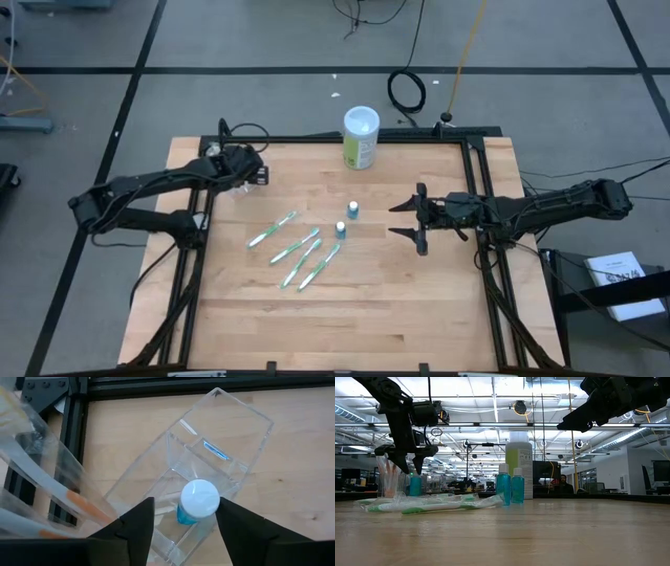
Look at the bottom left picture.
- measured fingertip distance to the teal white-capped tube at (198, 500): 1.9 cm
